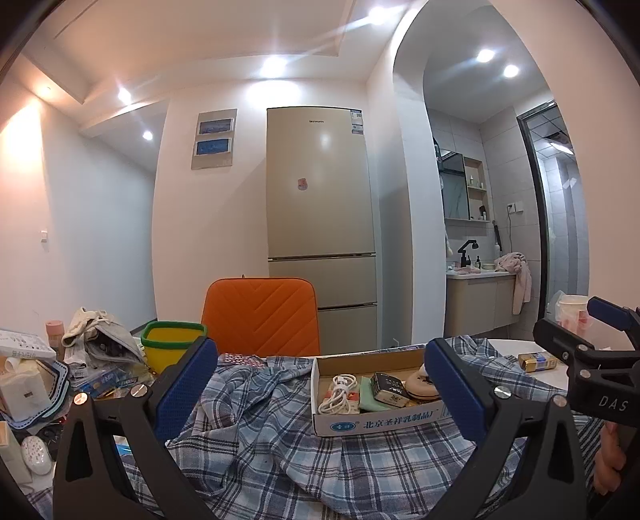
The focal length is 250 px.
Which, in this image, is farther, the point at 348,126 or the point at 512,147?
the point at 512,147

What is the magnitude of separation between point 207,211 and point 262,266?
557mm

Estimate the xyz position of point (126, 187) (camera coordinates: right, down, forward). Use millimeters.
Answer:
(-2575, -1057, 2410)

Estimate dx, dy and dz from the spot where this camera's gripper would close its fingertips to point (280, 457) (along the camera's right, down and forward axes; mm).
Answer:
(-41, 171, 74)

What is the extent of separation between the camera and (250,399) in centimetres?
32.2

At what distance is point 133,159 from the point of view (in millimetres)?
2374

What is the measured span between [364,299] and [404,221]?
0.552m

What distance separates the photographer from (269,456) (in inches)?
8.44

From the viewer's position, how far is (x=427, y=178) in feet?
4.260

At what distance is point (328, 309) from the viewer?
1162 millimetres

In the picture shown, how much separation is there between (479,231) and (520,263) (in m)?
0.538

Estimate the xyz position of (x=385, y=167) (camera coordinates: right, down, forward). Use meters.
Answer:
(0.459, -0.686, 1.550)

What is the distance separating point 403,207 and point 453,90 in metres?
1.301

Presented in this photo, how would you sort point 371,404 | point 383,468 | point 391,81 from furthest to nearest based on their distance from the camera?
1. point 391,81
2. point 371,404
3. point 383,468

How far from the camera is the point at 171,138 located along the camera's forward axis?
148.1cm

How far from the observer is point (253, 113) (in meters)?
1.561

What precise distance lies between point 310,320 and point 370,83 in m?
1.916

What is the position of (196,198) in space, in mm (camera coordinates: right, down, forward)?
(-866, -485, 1536)

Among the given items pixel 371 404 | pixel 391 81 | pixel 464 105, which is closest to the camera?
pixel 371 404

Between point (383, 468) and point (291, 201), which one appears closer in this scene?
point (383, 468)

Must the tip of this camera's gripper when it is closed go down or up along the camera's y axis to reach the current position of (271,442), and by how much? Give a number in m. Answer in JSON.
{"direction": "down", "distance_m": 0.169}

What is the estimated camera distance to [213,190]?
155.1 cm

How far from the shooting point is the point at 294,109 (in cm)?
110.9

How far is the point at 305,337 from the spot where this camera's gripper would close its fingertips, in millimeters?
513

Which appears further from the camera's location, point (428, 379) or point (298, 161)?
point (298, 161)

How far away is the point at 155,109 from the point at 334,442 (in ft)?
8.554

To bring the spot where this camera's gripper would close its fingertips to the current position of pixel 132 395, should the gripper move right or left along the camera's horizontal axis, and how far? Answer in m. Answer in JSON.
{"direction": "left", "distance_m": 0.064}
